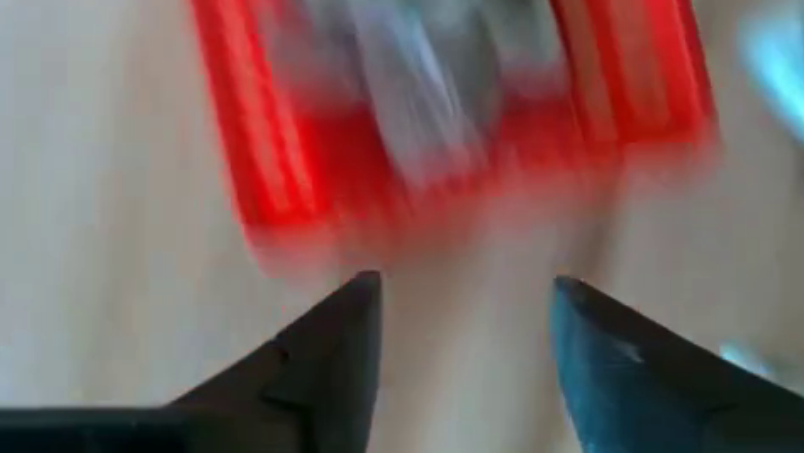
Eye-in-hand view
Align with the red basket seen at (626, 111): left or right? Right.
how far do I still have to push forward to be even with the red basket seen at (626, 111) 50 mm.
